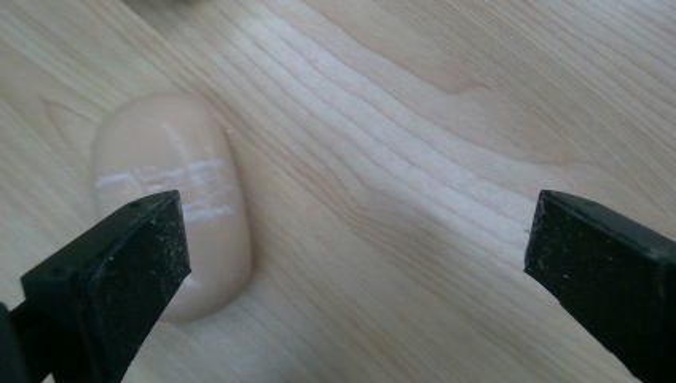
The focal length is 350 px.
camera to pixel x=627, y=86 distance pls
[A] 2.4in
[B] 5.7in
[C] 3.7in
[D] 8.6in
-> B
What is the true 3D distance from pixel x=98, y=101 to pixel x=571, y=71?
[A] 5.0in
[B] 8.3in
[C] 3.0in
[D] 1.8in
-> B
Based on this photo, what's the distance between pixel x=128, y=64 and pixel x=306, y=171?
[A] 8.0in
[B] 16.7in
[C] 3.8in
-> C
